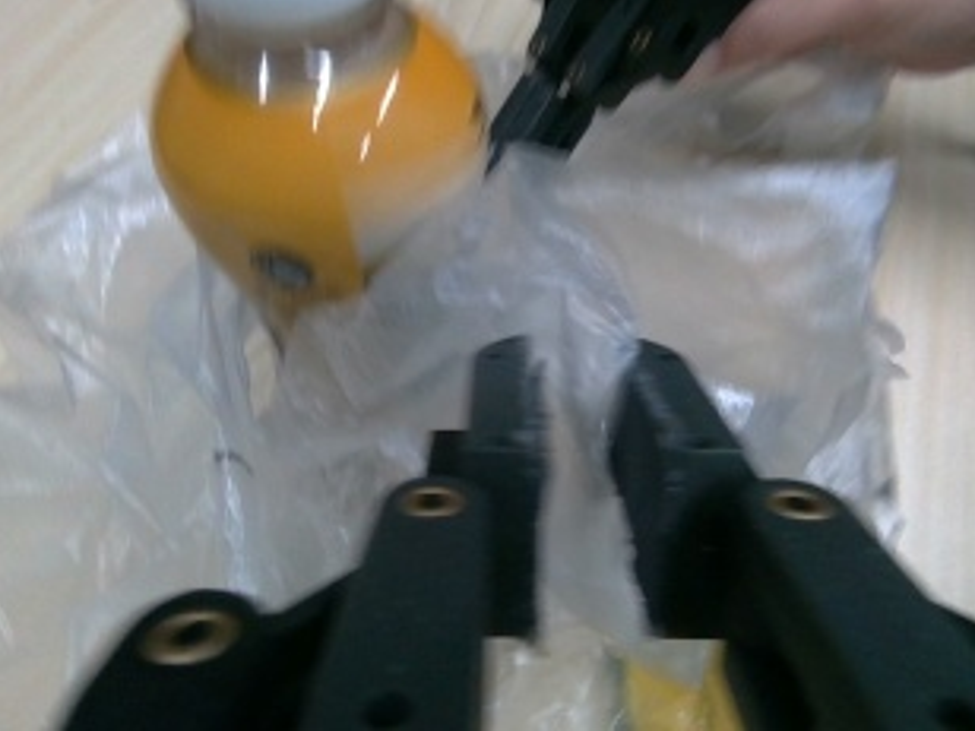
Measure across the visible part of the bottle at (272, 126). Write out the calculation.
Physical size ≈ 4.8 cm
Endpoints: (177, 207), (412, 10)
Size in the image = √((412 - 177)² + (207 - 10)²) = 307 px
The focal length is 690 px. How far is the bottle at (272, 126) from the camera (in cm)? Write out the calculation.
Depth = focal length · physical size / size in the image = 690 · 4.8 / 307 = 10.8 cm
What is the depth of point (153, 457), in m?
0.21
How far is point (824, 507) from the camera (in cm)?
6.9
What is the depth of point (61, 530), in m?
0.20
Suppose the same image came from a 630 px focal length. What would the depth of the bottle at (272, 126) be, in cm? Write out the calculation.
Depth = focal length · physical size / size in the image = 630 · 4.8 / 307 = 9.9 cm
